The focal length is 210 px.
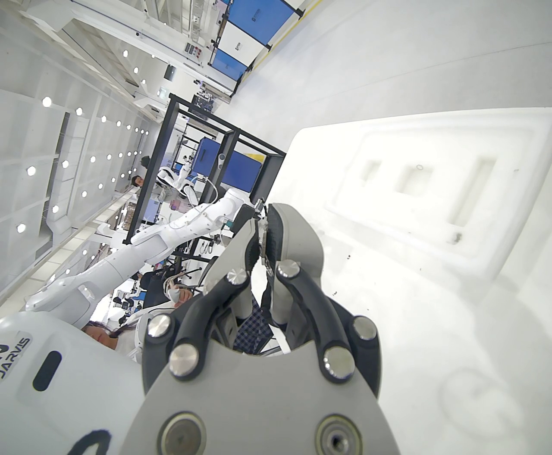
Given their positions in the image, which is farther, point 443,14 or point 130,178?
point 130,178

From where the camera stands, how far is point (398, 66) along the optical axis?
4.194 feet

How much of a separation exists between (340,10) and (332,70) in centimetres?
98.5

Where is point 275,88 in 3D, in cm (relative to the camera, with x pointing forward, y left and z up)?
(344.5, -10.7, 222.0)

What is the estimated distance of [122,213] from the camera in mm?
5927

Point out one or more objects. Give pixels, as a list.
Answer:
- key [258, 205]

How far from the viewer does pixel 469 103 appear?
0.85 metres

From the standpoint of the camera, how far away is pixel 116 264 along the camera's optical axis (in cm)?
52.7

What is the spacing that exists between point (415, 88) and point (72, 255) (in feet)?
23.42

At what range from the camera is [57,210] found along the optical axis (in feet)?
15.61

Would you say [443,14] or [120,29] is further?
[120,29]

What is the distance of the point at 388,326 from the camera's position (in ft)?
1.05

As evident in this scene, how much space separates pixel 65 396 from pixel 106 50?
22.371 feet

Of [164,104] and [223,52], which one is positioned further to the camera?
[164,104]

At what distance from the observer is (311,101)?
7.233ft

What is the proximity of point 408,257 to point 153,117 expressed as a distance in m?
7.44

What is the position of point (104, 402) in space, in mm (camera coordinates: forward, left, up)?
(300, 267, -301)

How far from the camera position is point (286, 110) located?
2739mm
